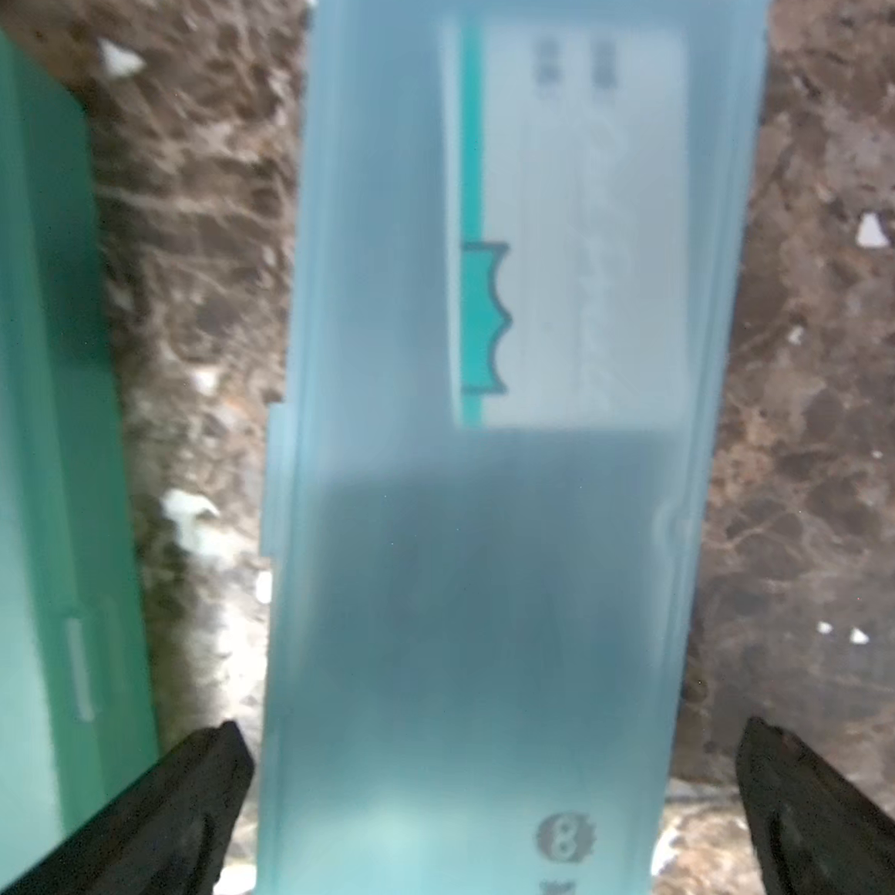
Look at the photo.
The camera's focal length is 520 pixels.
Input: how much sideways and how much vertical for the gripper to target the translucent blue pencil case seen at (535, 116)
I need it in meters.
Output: You point straight at the translucent blue pencil case after moving 0.007 metres right and 0.095 metres up.
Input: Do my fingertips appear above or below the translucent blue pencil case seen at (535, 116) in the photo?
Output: The fingertips appear below the translucent blue pencil case seen at (535, 116) in the photo.
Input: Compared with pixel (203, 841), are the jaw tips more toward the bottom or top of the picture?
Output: The jaw tips are closer to the top edge than pixel (203, 841).
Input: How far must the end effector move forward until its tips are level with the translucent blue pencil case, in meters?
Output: The forward offset of the translucent blue pencil case from the gripper's fingertips along the tool axis is 0.033 metres.
